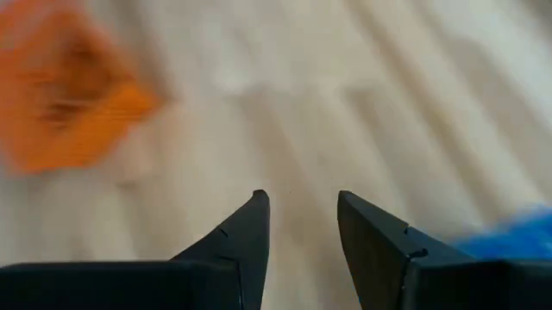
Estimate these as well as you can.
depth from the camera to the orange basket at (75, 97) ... 27.1 centimetres
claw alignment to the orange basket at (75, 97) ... 21.3 centimetres to the left, 1.3 centimetres up
